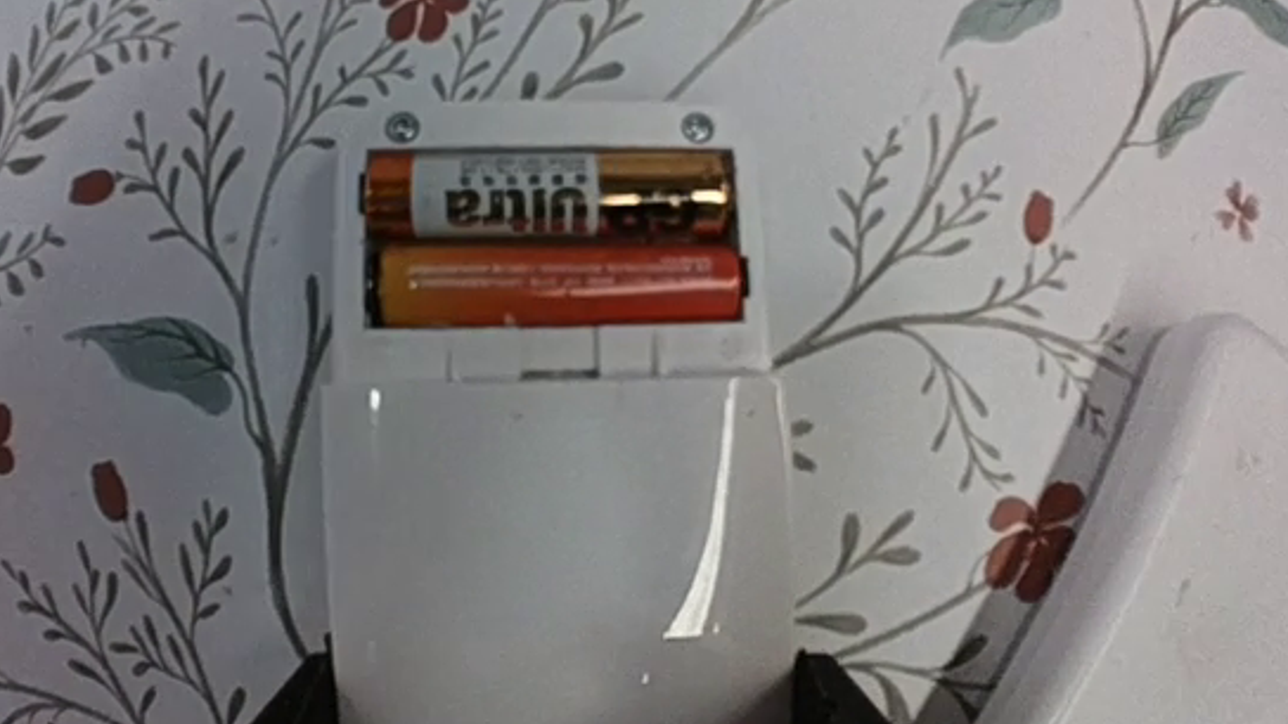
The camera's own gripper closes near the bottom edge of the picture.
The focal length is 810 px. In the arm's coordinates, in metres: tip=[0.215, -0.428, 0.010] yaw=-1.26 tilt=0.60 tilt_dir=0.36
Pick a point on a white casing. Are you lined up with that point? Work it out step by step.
White casing: at (557, 500)
Spot straight below the gripper: (572, 697)
Gap right in the image ≈ -0.002 m
Gap up in the image ≈ 0.028 m
Image right, in the arm's axes = (cos(yaw), sin(yaw)) = (cos(-1.26), sin(-1.26)) = (0.306, -0.952)
Image up, in the arm's axes = (-sin(yaw), cos(yaw)) = (0.952, 0.306)
Move = gap right * image right + gap up * image up = -0.002 * (0.306, -0.952) + 0.028 * (0.952, 0.306) = (0.026, 0.010) m
New position = tip + move = (0.215, -0.428) + (0.026, 0.010) = (0.241, -0.418) m
Length of the move = sqrt(0.026^2 + 0.010^2) = 0.028 m
Lined up (within 0.02 m)? 0.028 >= 0.02, so no
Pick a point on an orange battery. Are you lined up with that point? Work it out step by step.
Orange battery: at (429, 287)
Spot straight below the gripper: (572, 697)
Gap right in the image ≈ -0.016 m
Gap up in the image ≈ 0.051 m
Image right, in the arm's axes = (cos(yaw), sin(yaw)) = (cos(-1.26), sin(-1.26)) = (0.306, -0.952)
Image up, in the arm's axes = (-sin(yaw), cos(yaw)) = (0.952, 0.306)
Move = gap right * image right + gap up * image up = -0.016 * (0.306, -0.952) + 0.051 * (0.952, 0.306) = (0.044, 0.031) m
New position = tip + move = (0.215, -0.428) + (0.044, 0.031) = (0.259, -0.397) m
Length of the move = sqrt(0.044^2 + 0.031^2) = 0.054 m
Lined up (within 0.02 m)? 0.054 >= 0.02, so no
